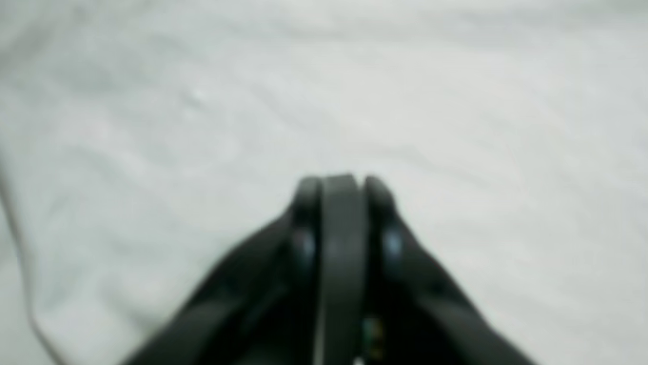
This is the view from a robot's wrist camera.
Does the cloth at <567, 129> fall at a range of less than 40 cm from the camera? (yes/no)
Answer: Yes.
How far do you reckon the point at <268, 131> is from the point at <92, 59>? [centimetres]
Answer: 5.7 cm.
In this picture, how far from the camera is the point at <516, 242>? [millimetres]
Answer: 152 mm.
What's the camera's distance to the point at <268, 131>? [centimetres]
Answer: 15.7 cm.
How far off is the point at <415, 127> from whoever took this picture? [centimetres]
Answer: 15.8 cm.
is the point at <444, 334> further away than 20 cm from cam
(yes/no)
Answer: No.
